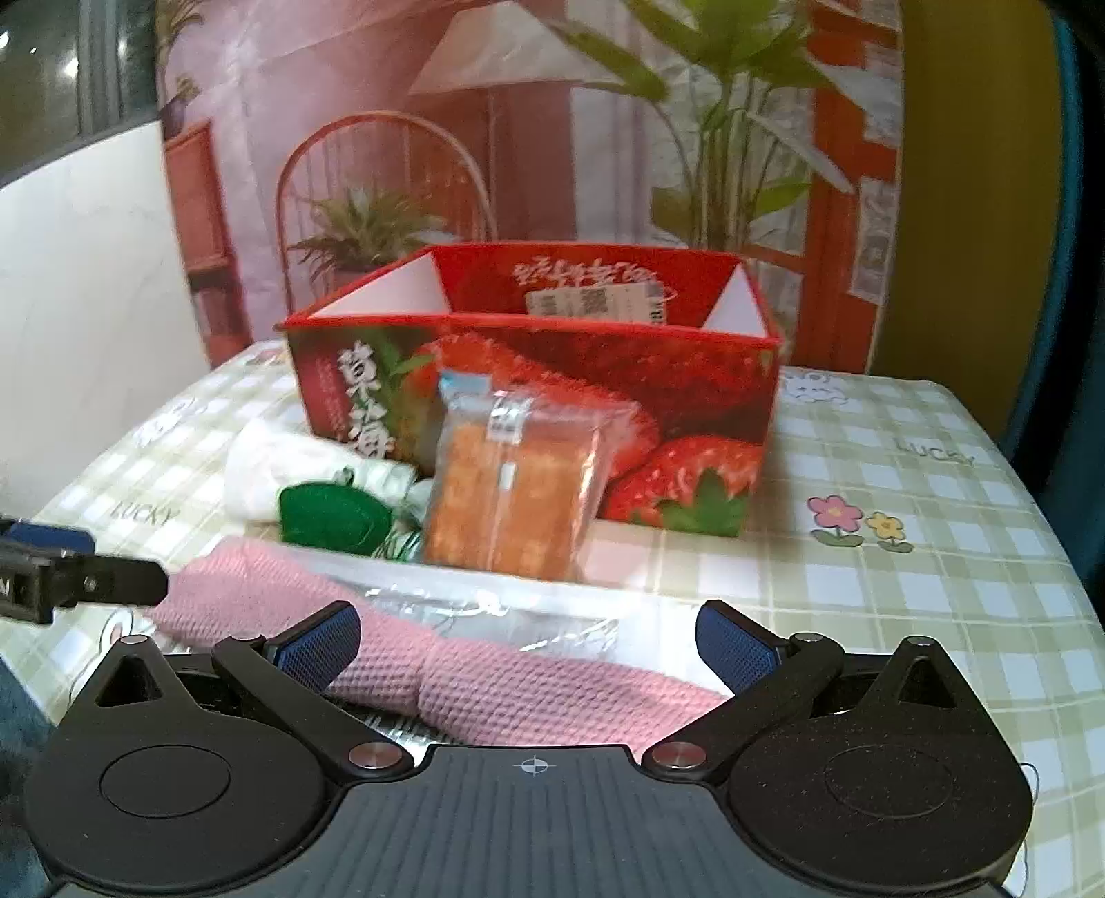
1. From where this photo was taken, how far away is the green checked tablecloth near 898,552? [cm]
Around 27.5 cm.
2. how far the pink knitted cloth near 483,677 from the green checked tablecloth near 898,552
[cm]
Roughly 27.6 cm.
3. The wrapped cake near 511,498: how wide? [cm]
8.8 cm or so.
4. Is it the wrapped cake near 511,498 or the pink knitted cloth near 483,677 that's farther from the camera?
It would be the wrapped cake.
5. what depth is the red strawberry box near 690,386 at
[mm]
Somewhere near 255 mm.
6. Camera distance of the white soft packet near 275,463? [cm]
Roughly 31.8 cm.
